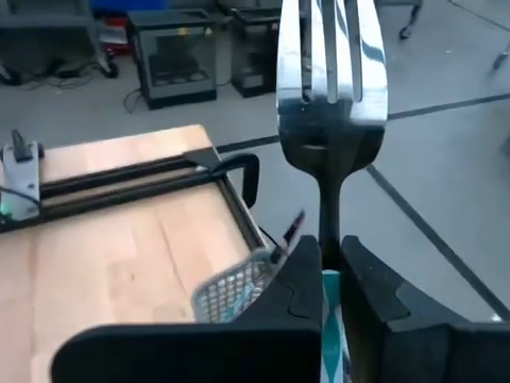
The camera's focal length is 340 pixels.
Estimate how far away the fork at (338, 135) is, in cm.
9.8
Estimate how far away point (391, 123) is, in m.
2.452
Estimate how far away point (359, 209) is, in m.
1.827
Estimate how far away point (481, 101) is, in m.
2.877
